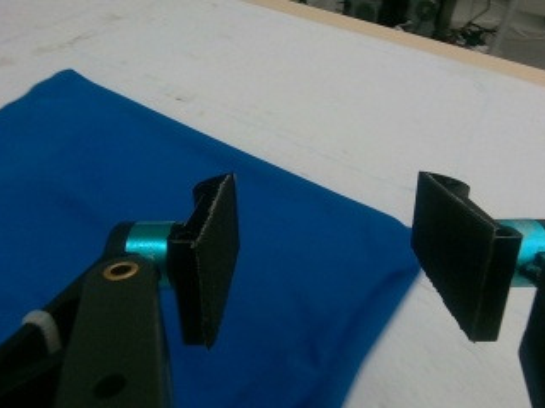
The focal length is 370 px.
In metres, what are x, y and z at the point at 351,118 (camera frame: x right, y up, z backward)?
(0.066, 0.071, -0.304)

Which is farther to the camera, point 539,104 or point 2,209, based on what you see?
point 539,104

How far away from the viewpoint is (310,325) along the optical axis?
18.1cm

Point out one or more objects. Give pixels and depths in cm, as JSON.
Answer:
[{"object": "cloth", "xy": [55, 170], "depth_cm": 26.8}]

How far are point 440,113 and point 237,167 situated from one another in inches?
7.13

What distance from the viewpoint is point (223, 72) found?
1.177 feet

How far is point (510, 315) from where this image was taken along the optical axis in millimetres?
186

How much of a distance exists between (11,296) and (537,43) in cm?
235.7

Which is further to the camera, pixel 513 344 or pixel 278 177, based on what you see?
pixel 278 177

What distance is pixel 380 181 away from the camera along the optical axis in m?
0.255

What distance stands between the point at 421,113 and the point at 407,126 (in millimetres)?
25

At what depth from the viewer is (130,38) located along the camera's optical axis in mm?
413

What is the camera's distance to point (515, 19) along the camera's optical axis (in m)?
1.888

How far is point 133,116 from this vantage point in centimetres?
30.7

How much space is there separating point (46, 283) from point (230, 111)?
0.608 ft

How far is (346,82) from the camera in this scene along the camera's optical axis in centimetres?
34.2

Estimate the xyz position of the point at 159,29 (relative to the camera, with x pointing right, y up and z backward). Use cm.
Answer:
(-12.9, 20.0, -42.8)
